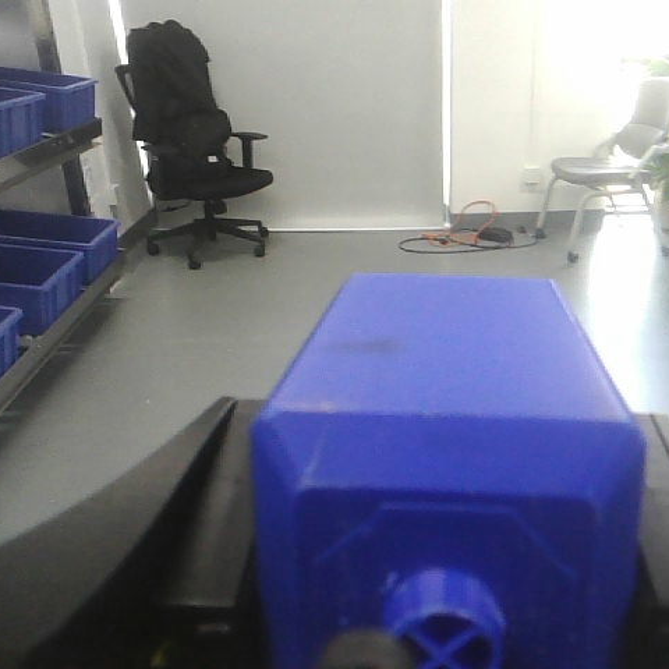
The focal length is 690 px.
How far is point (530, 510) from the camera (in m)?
0.069
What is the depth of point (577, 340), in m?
0.096
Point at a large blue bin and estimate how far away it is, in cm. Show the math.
Position in the image: (449, 439)
Edges: (254, 471), (641, 471)
Size in pixels = 641 - 254 = 387 px
Actual size: about 4.2 cm
Distance = focal length * actual size / size in pixels = 690 * 4.2 / 387 = 7.5 cm
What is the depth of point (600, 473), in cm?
7.1
